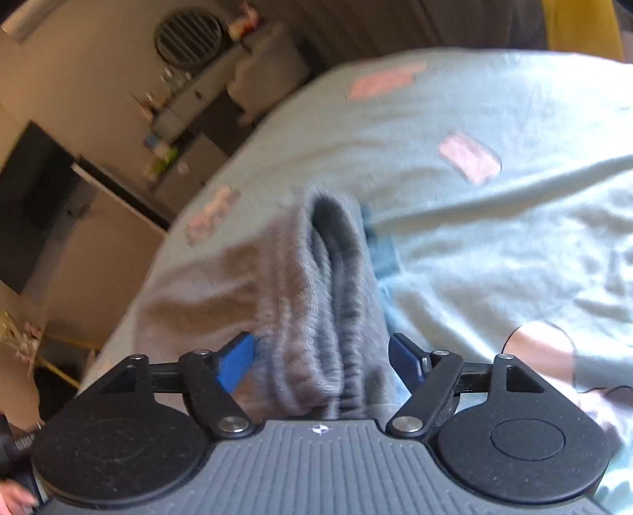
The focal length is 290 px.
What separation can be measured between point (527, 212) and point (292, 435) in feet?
0.760

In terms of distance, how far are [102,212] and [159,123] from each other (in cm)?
72.7

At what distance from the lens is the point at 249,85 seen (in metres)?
1.202

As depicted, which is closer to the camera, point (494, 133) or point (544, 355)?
point (544, 355)

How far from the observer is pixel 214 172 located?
1.440 metres

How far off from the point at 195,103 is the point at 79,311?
5.345 feet

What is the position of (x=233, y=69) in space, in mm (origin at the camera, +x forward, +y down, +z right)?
(1284, -1066, -458)

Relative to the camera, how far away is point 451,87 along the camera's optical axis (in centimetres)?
33.7

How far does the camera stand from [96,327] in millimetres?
1712

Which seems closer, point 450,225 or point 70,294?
point 450,225

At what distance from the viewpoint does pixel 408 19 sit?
870 millimetres

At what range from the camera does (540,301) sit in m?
0.155

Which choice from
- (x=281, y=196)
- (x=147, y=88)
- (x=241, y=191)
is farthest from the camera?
(x=147, y=88)

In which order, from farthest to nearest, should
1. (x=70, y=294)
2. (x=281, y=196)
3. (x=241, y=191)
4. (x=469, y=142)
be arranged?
(x=70, y=294)
(x=241, y=191)
(x=281, y=196)
(x=469, y=142)

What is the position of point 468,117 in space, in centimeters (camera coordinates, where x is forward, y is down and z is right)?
(28.5, -17.7, 17.7)

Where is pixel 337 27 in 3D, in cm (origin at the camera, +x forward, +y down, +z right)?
(113.9, -121.8, 9.7)

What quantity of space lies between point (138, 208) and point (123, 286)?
2.242ft

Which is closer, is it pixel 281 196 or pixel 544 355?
pixel 544 355

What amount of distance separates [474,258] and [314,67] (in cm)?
167.0

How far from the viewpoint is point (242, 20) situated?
4.448 ft

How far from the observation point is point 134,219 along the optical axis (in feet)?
5.383

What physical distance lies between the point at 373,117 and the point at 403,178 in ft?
0.539

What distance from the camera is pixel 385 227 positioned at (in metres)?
0.271
